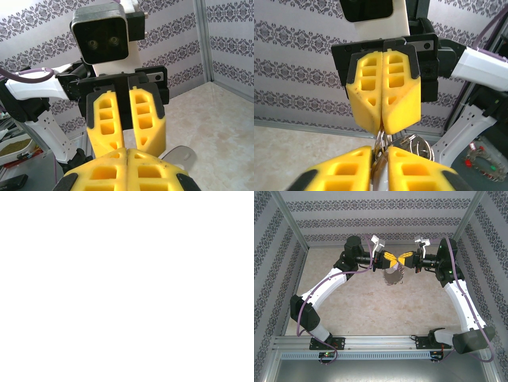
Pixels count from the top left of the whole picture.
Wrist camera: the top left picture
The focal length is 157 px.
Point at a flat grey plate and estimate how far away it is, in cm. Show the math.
Position in the image: (181, 155)
Edges: (170, 150), (194, 162)
Size in pixels = sqrt((194 - 170)**2 + (162 - 150)**2) = 27 px
True size ~ 9.3 cm
Distance from the camera = focal length * true size / size in pixels = 157 * 9.3 / 27 = 54.1 cm
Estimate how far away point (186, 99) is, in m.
0.813
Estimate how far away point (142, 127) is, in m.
0.124
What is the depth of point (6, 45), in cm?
65.6
